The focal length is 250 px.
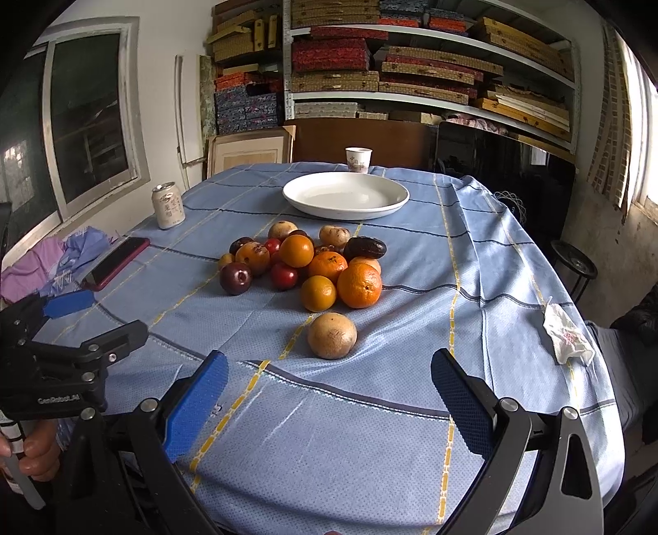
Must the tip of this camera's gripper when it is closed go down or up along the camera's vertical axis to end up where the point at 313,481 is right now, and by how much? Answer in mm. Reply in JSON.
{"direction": "down", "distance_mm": 94}

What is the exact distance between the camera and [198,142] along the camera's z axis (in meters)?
1.41

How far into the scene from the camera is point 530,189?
1.06 metres

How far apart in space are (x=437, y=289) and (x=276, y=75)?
2.02m

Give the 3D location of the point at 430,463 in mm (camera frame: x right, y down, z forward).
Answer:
(69, 127, 132)

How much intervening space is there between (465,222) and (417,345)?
30.1 centimetres

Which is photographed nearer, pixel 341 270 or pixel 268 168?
pixel 341 270

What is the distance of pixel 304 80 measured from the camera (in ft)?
3.82

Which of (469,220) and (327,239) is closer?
(327,239)

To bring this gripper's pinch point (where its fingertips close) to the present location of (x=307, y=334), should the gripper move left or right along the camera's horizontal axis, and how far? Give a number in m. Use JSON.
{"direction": "left", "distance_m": 0.023}

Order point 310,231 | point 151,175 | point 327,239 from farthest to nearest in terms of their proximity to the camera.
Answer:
1. point 151,175
2. point 310,231
3. point 327,239

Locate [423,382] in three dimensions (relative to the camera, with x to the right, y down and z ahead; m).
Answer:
(0.076, 0.084, 0.187)

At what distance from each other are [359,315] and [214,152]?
1.75 metres

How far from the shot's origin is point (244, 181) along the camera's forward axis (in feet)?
2.13

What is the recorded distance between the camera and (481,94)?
3.235 feet

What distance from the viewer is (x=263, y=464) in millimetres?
133

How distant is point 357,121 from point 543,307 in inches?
55.24

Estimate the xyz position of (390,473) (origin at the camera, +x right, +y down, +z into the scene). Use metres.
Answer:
(0.039, 0.128, 0.129)

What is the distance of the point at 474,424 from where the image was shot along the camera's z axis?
64mm

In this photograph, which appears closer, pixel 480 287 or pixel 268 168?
pixel 480 287

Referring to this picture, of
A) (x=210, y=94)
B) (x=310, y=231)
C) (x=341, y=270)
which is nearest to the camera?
(x=341, y=270)

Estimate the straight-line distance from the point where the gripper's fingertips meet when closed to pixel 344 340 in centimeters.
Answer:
8.2

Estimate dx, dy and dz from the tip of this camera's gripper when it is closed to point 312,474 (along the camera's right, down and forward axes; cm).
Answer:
(-1.3, 9.1, 0.1)

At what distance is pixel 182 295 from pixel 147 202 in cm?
138.6

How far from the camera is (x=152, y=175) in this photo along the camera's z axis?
1.16 metres

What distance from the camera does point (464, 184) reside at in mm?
634

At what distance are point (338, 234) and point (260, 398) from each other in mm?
235
